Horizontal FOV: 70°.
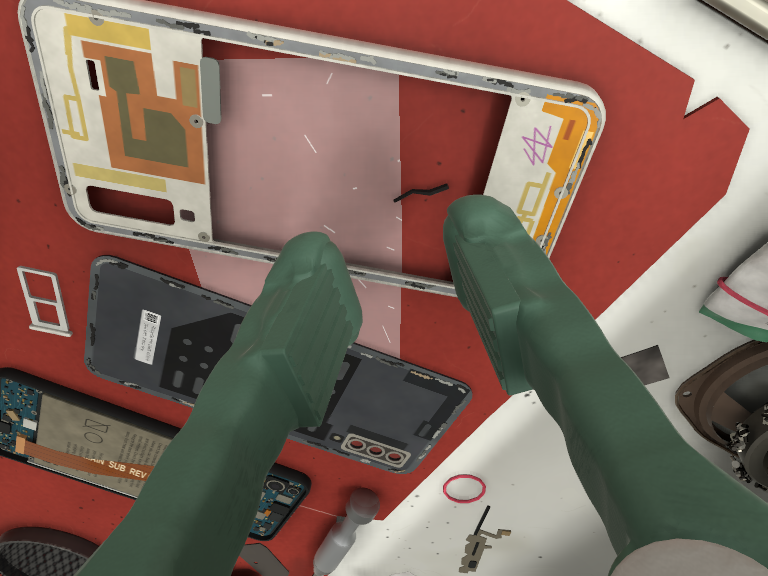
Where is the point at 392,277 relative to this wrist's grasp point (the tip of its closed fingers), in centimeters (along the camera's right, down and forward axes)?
(-0.1, 0.1, 4.8)

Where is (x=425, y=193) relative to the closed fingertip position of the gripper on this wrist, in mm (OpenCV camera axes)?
(9, -24, 34)

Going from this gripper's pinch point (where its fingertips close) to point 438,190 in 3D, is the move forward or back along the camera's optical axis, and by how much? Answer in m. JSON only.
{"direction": "forward", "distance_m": 0.033}

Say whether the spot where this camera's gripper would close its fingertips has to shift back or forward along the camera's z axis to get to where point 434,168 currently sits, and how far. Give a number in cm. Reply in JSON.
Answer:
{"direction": "forward", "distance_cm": 3.1}

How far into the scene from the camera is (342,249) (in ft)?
0.62

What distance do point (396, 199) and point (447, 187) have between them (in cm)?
1.6

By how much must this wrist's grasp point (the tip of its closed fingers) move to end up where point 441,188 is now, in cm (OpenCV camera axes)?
(1.3, -2.5, 3.2)

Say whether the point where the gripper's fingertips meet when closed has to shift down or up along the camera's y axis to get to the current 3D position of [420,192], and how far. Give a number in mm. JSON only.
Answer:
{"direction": "up", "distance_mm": 25}

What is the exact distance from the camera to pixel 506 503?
0.905 feet

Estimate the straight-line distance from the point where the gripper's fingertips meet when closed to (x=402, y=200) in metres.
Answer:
0.04

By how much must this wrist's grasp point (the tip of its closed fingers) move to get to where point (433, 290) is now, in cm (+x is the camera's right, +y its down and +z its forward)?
(1.3, 0.6, 5.0)

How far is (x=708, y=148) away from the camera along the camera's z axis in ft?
0.51

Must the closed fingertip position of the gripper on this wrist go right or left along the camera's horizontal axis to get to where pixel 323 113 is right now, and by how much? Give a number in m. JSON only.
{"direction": "left", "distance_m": 0.022}

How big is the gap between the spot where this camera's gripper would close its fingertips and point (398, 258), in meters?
0.05

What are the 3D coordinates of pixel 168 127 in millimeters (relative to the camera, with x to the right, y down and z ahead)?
(-63, -47, 159)

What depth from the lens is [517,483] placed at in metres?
0.26

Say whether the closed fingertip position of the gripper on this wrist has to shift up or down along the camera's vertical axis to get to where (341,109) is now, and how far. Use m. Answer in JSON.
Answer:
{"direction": "up", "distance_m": 0.046}

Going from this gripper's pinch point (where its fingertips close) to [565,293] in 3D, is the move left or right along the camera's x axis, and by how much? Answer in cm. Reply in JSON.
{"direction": "right", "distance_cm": 2.8}
